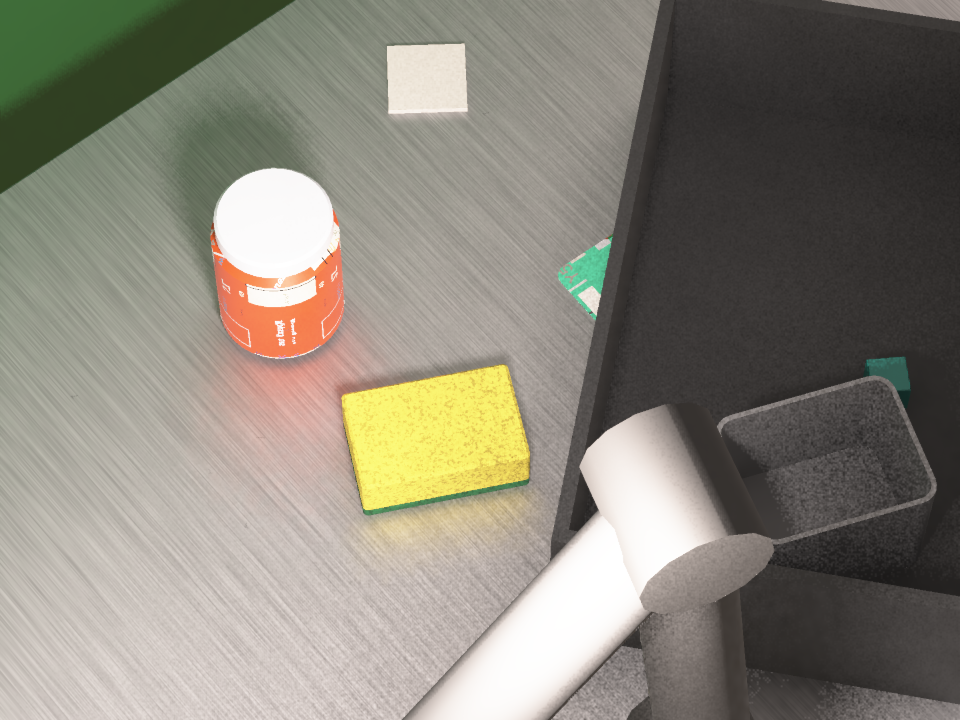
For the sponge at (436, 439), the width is 0.3 ft.
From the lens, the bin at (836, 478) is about 6.5 ft away.
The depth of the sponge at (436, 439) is 6.4 ft.
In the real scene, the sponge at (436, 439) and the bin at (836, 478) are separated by 0.8 ft, point to point.
